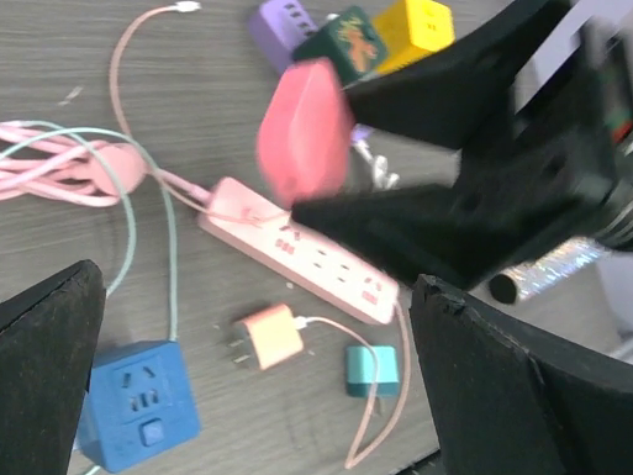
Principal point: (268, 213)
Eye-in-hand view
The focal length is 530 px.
I'm trying to figure out where the pink plug is compared to the tips of the gripper fingers. Can you give me x, y, z in inches? The axes follow the camera: x right, y down, z forward.
(0.8, -2.2, 3.2)

Report the 3D vector pointing from the gripper's fingertips to the blue cube socket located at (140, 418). Axes: x right, y down, z forward. Units: inches.
(-2.8, 3.9, 6.0)

